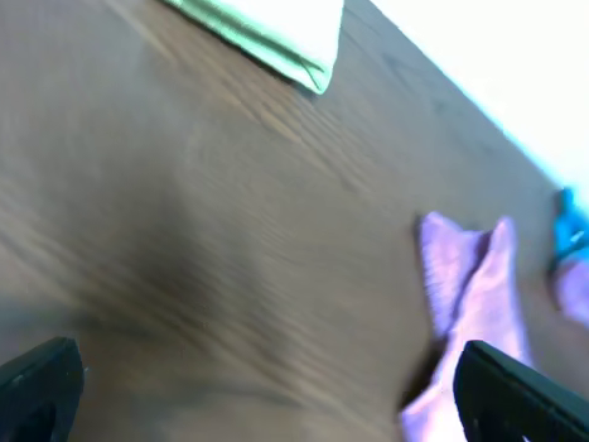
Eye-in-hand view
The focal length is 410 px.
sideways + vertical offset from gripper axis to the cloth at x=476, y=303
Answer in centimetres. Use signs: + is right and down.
19.4, 16.5
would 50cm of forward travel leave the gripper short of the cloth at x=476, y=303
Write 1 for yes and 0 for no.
0
